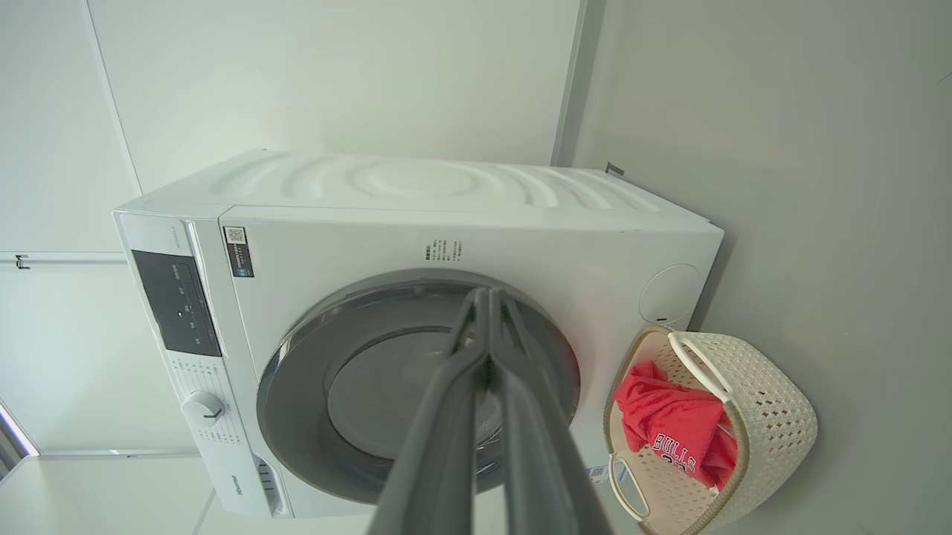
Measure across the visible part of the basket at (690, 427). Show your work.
True size ≈ 29.6 cm
Edge pixels: (618, 500), (763, 355)
Size in the image = sqrt((763 - 618)^2 + (500 - 355)^2) = 205 px
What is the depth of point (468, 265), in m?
0.473
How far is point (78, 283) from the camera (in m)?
0.947
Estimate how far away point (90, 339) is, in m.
1.033
